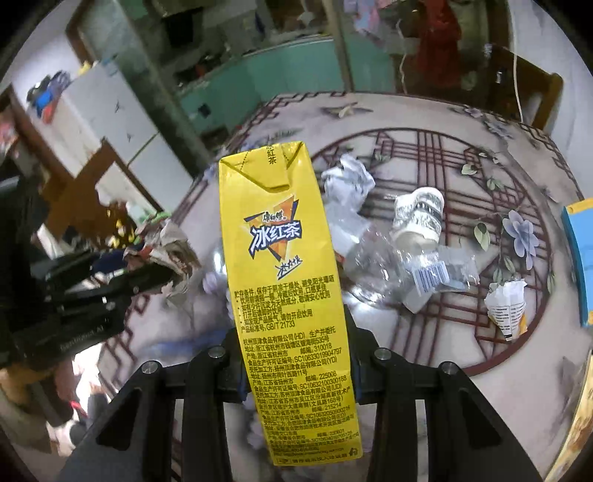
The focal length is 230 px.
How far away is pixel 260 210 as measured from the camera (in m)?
0.09

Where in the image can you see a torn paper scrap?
(508,308)

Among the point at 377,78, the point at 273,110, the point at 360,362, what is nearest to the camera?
the point at 360,362

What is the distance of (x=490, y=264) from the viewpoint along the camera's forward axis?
0.666ft

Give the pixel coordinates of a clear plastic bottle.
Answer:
[374, 263]

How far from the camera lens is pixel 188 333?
26.3 centimetres

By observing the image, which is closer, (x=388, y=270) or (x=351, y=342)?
(x=351, y=342)

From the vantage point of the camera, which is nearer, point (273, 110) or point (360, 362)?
point (360, 362)

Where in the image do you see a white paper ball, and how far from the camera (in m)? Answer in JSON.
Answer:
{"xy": [348, 182], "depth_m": 0.261}

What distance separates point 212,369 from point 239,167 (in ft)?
0.26

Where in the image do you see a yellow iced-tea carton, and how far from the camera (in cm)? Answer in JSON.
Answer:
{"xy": [285, 289], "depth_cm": 8.1}

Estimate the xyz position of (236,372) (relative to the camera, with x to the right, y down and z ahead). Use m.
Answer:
(-0.022, 0.045, 0.074)

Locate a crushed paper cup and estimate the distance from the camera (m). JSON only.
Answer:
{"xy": [419, 215], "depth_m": 0.213}

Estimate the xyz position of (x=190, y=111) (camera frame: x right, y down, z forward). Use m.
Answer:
(-0.969, -1.265, 1.627)

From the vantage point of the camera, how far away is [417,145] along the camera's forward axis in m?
0.34

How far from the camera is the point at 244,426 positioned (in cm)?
18.7

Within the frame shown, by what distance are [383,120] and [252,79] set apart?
2.67 meters

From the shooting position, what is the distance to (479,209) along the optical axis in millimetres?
244

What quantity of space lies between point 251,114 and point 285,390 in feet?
9.65

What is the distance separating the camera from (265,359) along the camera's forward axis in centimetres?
7.8

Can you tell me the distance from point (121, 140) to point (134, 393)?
70.57 inches

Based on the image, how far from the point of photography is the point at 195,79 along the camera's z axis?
5.476 feet
